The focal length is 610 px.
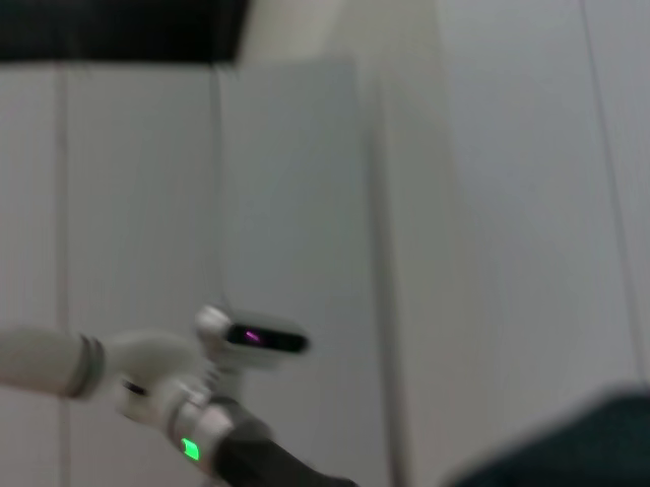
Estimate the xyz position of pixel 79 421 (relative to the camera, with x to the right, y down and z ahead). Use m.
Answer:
(-0.589, 0.412, 1.451)

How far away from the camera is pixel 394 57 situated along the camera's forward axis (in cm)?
137.6

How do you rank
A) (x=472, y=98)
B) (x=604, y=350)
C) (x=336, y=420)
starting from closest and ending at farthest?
(x=604, y=350)
(x=472, y=98)
(x=336, y=420)

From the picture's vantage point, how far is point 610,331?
750mm

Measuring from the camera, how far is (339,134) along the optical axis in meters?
1.550

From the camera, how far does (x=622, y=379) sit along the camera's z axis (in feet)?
2.413

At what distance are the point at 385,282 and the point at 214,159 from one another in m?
0.530

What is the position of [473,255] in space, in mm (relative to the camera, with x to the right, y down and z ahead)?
(246, 17, 1065)

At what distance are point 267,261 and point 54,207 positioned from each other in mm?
519

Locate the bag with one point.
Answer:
[579, 442]

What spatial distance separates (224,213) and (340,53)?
594mm

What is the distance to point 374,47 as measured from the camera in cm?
149.6

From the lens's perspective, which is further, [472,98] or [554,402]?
[472,98]

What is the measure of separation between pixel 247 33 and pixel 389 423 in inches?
91.18

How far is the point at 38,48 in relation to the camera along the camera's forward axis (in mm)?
3757

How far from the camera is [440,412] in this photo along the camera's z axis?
1221mm

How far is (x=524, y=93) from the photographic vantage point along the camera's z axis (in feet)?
2.956

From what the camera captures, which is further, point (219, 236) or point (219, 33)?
point (219, 33)
